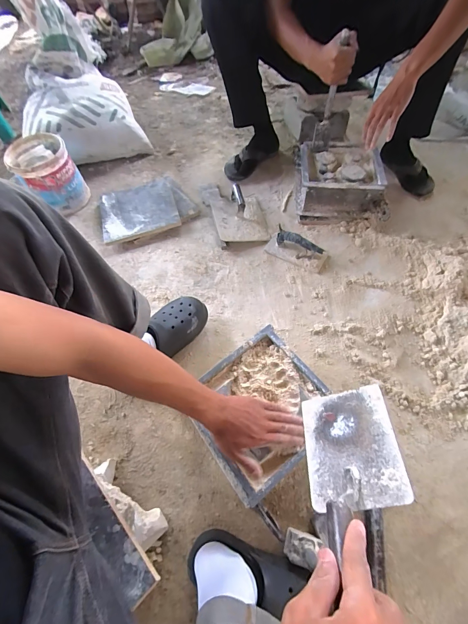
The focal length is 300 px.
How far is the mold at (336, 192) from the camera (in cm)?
100.1
